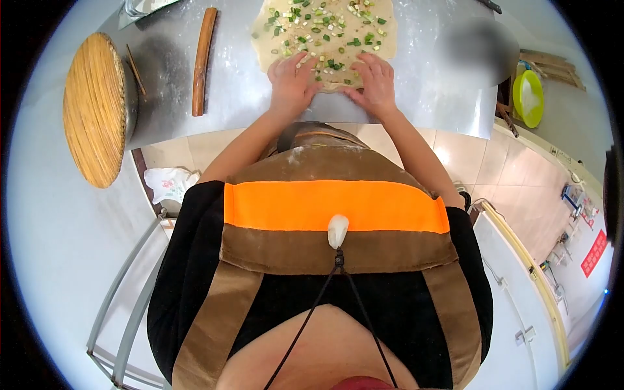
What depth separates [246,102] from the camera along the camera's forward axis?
42.0cm

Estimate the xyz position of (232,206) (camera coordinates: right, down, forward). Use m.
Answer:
(-0.078, 0.009, 0.181)

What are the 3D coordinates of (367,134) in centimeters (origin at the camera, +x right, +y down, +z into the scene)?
(35.0, -39.9, 121.2)

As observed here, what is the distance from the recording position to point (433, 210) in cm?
19.6

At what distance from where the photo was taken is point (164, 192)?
140.5 cm

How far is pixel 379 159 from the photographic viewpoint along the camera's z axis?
8.89 inches

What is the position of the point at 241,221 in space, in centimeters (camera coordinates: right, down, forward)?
(-6.5, 2.3, 17.4)

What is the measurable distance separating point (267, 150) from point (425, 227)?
27.0cm

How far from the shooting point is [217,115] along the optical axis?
43.1 cm

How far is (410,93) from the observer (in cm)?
40.1

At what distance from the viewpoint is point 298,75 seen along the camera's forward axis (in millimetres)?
333

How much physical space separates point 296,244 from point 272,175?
0.079 metres

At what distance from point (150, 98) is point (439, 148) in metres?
1.677

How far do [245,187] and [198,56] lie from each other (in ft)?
1.292

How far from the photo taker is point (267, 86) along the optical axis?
0.408 m

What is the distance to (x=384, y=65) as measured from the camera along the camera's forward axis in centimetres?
30.9
